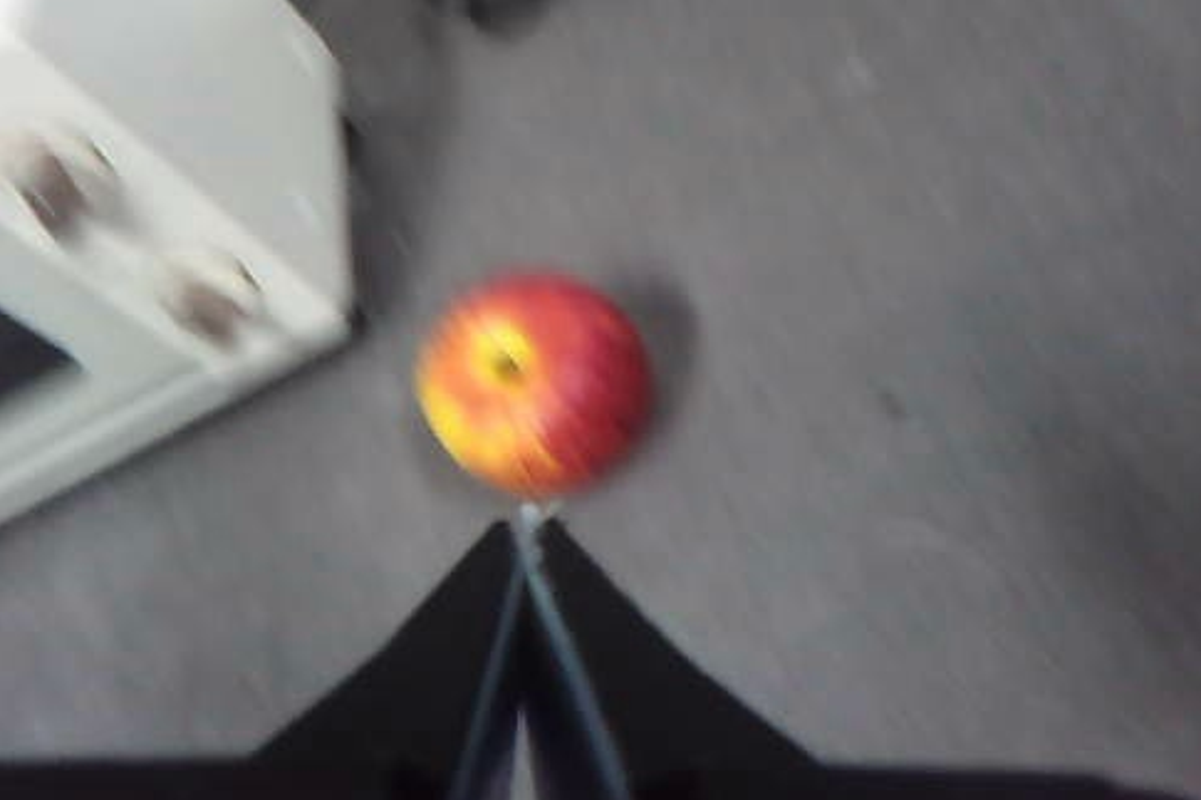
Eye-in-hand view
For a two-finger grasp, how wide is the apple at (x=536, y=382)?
Roughly 7.5 centimeters.
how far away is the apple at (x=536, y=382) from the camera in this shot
Roughly 35.2 centimeters.
